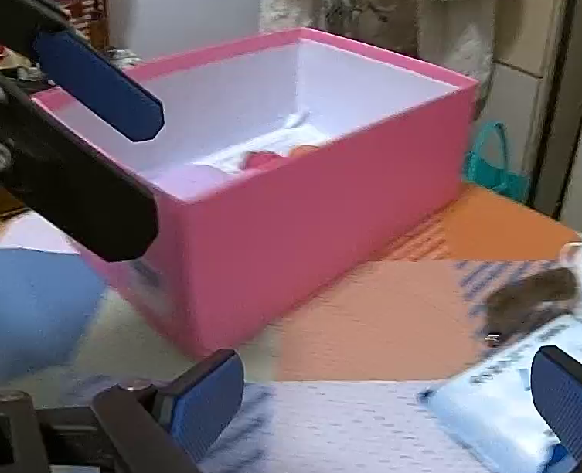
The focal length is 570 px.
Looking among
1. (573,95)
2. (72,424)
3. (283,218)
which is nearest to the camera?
(72,424)

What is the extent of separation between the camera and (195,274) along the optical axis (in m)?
0.290

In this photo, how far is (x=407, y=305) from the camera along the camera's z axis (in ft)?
1.227

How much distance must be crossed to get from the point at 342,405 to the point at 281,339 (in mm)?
62

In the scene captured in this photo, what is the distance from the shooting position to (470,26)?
3.985ft

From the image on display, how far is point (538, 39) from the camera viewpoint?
1.173 metres

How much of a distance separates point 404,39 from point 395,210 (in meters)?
1.191

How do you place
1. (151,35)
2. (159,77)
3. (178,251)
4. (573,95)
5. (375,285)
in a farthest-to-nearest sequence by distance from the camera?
1. (151,35)
2. (573,95)
3. (159,77)
4. (375,285)
5. (178,251)

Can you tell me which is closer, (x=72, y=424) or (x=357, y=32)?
(x=72, y=424)

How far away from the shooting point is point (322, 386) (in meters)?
0.315

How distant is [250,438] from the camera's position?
0.285 metres

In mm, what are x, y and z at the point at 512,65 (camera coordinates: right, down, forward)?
(516, -411, 1253)

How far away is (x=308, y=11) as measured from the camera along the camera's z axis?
1.057 meters

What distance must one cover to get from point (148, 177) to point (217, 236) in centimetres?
22.5

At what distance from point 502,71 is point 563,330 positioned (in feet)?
3.663

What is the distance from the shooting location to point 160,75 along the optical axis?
456 mm

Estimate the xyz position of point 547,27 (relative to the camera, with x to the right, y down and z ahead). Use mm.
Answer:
(564, -476, 1141)

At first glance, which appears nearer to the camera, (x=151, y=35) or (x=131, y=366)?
(x=131, y=366)

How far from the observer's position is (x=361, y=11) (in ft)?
4.940

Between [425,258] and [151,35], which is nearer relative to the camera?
[425,258]

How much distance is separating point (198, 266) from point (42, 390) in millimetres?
125

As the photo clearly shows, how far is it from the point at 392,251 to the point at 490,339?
11.1 cm

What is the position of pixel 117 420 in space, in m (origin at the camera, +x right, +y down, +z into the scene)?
(-0.028, 0.028, 0.084)
